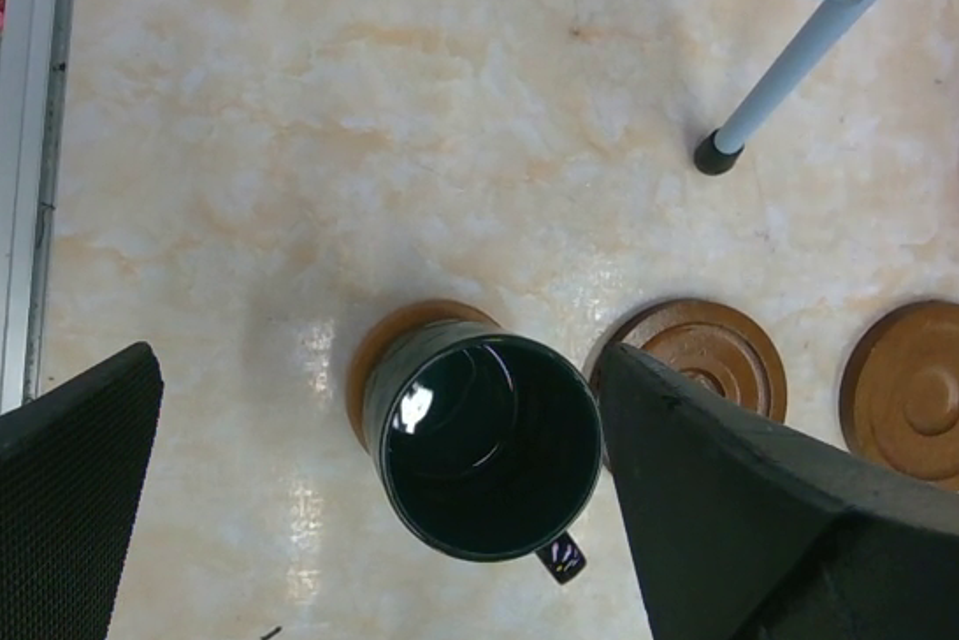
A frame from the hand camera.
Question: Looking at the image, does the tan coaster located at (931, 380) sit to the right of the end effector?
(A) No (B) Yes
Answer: B

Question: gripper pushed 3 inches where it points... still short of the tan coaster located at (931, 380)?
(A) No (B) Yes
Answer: B

